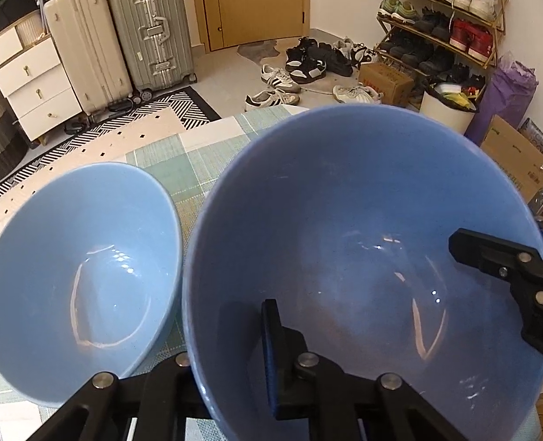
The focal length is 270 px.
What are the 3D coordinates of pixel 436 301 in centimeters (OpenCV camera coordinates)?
(13.7, 6.4, 18.5)

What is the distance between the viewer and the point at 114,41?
1.373 metres

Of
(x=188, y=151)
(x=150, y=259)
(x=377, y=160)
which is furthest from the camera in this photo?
(x=188, y=151)

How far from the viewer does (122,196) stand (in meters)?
0.230

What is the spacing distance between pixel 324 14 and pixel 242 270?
361.1 centimetres

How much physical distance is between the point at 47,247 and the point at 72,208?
57 millimetres

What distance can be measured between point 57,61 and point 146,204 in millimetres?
2031

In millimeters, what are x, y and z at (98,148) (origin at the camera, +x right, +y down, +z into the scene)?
(-1153, -506, 1507)

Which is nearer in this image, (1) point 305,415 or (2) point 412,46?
(1) point 305,415

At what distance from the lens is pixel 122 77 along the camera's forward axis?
1.633 m

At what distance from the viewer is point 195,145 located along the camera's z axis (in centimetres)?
41.6

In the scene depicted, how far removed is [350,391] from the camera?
0.216ft

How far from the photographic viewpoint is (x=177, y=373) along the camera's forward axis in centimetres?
7.1

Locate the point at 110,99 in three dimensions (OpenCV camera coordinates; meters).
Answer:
(-1.244, -0.981, 1.697)

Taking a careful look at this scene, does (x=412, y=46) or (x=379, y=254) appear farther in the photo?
(x=412, y=46)

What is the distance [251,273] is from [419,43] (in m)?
2.604

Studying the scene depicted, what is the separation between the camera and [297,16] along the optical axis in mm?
2678

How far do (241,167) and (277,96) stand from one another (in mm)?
1798

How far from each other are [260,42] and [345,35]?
1.009 metres

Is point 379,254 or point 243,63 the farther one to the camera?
point 243,63

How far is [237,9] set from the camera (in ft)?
7.428

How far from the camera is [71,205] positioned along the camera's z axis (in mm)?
227

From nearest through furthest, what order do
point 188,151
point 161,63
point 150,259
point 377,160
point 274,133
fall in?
point 274,133 < point 377,160 < point 150,259 < point 188,151 < point 161,63
